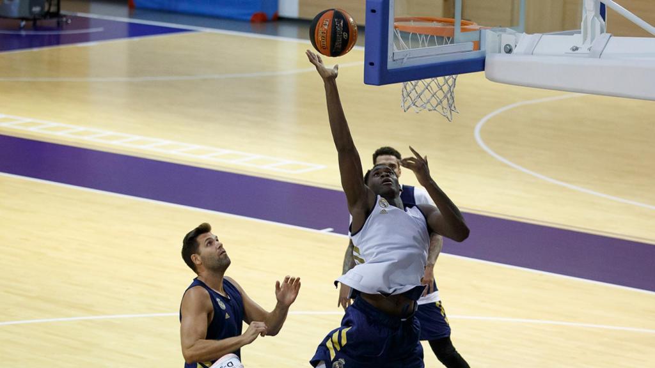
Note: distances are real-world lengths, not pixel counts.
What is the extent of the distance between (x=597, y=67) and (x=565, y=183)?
13.5 m

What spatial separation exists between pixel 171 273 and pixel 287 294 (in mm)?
7094

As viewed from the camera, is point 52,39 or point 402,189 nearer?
point 402,189

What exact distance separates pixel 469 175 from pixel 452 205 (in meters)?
13.8

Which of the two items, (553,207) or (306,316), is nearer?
(306,316)

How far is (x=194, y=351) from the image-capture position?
10.7 meters

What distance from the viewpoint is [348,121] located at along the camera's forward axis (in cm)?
3034

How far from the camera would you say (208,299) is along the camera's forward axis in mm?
11187

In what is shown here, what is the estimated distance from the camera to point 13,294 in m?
17.2

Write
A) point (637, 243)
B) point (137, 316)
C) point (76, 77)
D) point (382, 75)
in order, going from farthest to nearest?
point (76, 77), point (637, 243), point (137, 316), point (382, 75)

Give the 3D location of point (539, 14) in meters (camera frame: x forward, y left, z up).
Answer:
(14.32, -1.29, 1.04)

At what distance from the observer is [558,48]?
493 inches

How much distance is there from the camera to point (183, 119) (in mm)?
30078

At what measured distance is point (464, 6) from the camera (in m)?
13.8

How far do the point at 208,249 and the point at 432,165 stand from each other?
1478cm

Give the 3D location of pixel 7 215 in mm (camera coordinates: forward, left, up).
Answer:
(21422, 2914, -289)

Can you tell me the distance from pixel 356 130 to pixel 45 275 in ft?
38.2

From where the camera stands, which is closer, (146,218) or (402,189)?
(402,189)

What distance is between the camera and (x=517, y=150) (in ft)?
91.5

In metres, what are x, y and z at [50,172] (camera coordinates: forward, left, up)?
(24.75, 2.92, 0.12)

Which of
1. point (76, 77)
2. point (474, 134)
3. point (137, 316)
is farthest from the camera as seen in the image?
point (76, 77)

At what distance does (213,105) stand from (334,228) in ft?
36.1

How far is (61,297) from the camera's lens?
56.3ft
